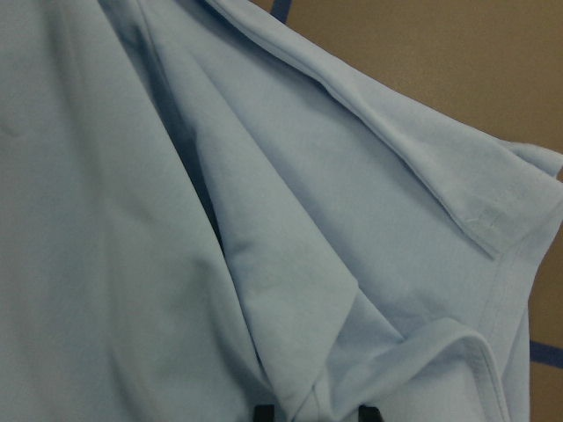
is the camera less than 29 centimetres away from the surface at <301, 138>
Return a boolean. true
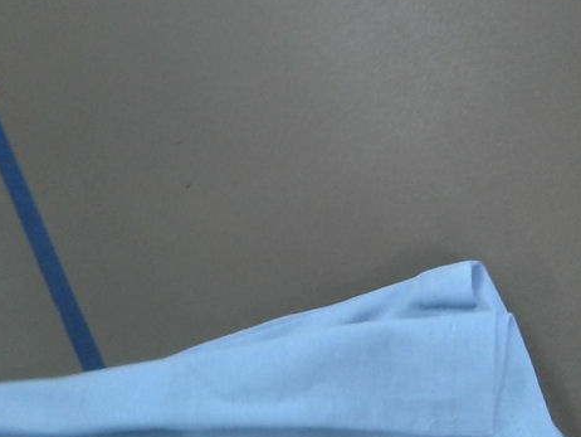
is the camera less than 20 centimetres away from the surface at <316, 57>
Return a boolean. false
